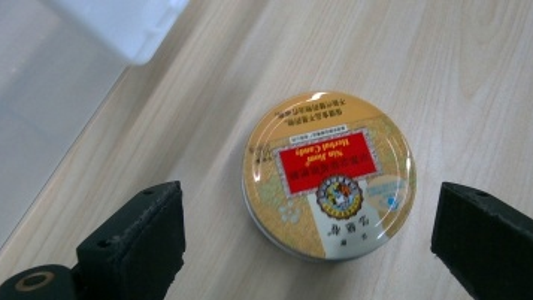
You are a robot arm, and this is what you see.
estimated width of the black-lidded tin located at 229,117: Not in the image
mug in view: No
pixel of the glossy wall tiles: Not visible
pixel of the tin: 329,173
